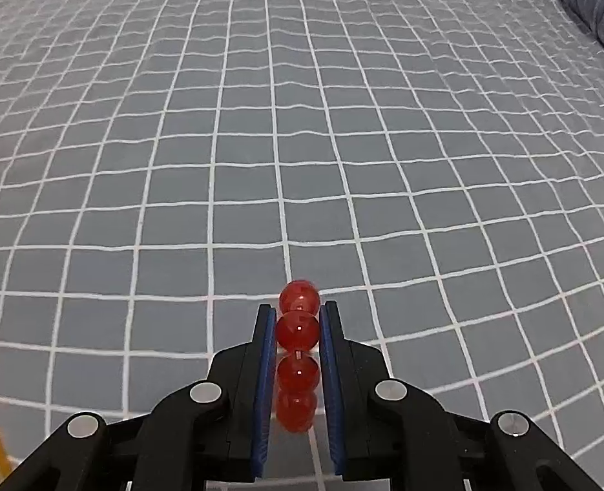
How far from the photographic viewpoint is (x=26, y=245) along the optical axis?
23.6 centimetres

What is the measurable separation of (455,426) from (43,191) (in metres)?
0.320

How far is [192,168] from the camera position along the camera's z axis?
0.290 meters

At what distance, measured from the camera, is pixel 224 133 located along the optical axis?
12.47 inches

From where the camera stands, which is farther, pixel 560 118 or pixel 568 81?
pixel 568 81

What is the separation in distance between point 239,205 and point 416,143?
16.7cm

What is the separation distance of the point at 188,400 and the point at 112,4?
2.022 feet

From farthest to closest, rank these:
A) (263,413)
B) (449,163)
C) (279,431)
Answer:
(449,163), (279,431), (263,413)

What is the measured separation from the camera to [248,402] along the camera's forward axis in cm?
7.9

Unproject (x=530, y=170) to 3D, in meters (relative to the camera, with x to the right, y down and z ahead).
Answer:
(0.215, -0.068, 0.324)

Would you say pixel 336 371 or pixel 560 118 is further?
pixel 560 118

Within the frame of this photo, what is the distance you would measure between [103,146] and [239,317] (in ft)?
0.647

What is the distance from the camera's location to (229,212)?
0.885 ft

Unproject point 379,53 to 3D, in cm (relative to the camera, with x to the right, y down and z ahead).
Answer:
(9.2, -22.4, 42.1)

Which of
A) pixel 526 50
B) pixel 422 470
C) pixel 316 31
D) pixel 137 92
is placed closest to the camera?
pixel 422 470

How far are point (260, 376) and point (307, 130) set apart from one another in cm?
27.2

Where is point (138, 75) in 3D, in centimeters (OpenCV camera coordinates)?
(-17.2, -17.7, 36.6)

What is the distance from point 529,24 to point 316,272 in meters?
0.646

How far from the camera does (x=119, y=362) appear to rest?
20.2 cm

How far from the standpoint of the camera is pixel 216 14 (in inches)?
17.70

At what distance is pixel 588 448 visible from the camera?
0.183 metres

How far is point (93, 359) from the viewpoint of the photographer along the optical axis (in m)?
0.200
